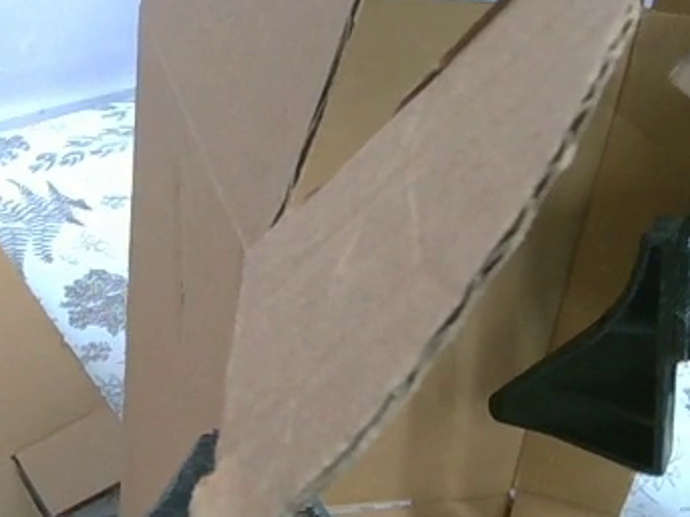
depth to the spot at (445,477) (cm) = 44.8
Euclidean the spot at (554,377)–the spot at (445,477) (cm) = 11.4
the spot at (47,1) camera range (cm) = 66.9
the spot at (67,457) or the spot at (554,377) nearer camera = spot at (554,377)
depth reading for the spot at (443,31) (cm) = 30.7
